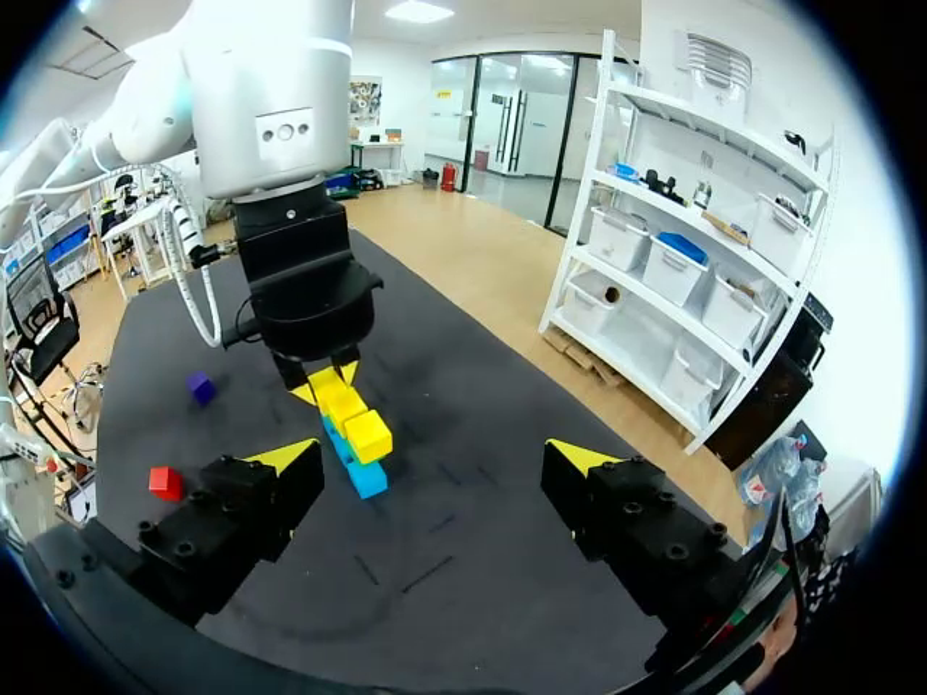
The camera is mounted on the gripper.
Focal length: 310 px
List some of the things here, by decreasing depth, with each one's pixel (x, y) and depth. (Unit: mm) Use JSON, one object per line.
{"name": "white plastic bin", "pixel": [391, 178], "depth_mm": 4037}
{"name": "red fire extinguisher", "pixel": [449, 171], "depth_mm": 3802}
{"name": "white plastic bin", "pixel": [590, 301], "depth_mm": 1402}
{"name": "white storage shelf", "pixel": [646, 367], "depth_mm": 1321}
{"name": "white plastic bin", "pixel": [619, 238], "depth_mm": 1161}
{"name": "white plastic bin", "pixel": [694, 372], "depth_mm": 1035}
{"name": "white plastic bin", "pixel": [668, 271], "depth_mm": 1018}
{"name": "white storage shelf", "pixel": [688, 316], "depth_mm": 984}
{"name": "purple cube", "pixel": [202, 388], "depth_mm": 310}
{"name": "yellow cube", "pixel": [326, 394], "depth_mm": 265}
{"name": "blue block", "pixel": [370, 479], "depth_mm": 263}
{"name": "yellow cube", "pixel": [348, 404], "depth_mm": 259}
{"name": "yellow cube", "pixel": [367, 433], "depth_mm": 239}

